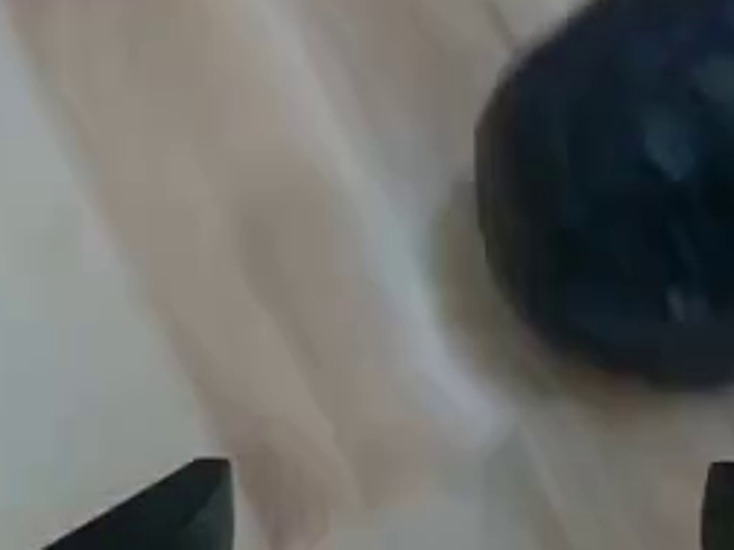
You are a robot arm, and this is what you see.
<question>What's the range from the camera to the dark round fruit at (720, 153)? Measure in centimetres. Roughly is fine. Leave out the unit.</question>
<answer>11</answer>
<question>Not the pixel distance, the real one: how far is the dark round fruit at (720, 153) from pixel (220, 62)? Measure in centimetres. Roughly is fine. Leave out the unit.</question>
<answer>9</answer>
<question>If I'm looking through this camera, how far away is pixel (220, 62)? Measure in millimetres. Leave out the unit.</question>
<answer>165</answer>
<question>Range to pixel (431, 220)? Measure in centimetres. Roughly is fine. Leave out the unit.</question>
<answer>16</answer>
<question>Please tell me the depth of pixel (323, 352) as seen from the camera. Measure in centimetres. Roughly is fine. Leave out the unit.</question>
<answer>15</answer>
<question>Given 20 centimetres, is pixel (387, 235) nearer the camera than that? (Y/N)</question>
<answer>Y</answer>
